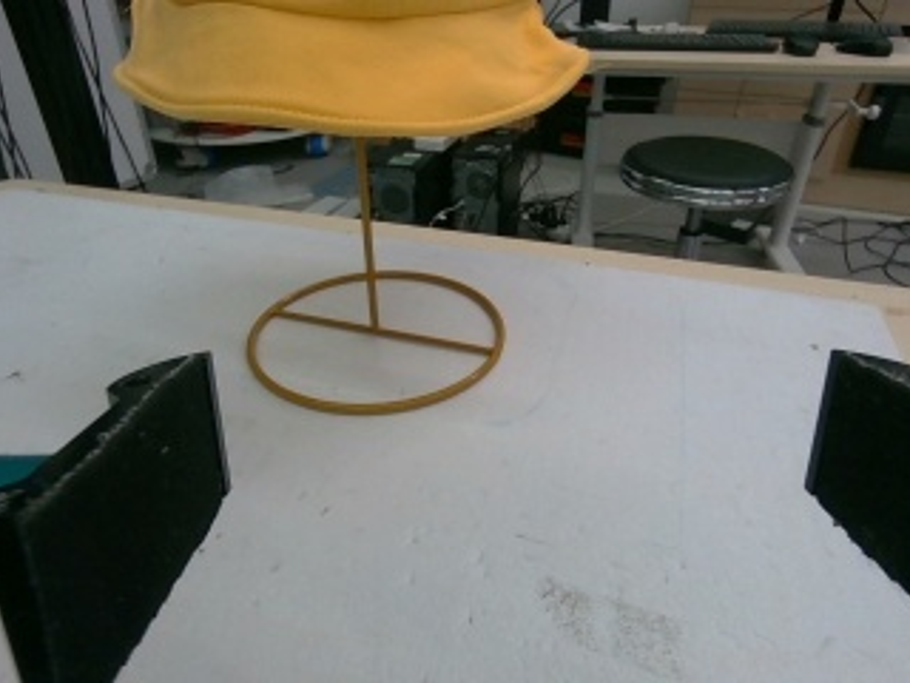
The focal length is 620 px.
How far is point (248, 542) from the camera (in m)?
0.255
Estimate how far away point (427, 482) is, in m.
0.283
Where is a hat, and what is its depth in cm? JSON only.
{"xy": [342, 66], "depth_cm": 22.1}
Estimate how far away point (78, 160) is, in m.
1.251
